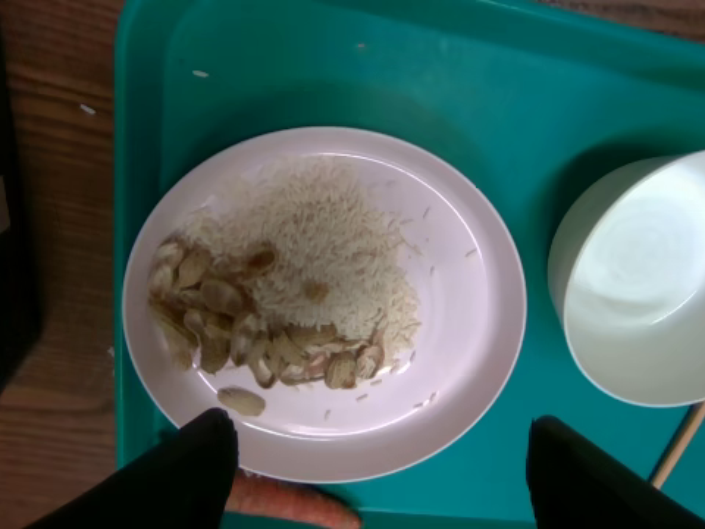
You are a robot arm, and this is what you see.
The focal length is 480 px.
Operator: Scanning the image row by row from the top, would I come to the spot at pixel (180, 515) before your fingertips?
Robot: no
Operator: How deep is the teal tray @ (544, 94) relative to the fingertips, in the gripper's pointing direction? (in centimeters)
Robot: 15.4 centimeters
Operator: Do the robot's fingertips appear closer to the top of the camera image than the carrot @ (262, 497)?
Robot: yes
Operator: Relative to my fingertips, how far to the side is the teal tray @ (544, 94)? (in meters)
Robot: 0.072 meters to the right
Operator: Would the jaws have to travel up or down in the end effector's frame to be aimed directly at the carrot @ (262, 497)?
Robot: down
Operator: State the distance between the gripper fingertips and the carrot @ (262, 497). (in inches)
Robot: 8.1 inches
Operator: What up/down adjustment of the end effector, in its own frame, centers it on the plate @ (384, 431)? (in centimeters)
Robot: 12.9 centimeters down
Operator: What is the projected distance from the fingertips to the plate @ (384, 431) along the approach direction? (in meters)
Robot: 0.129 meters
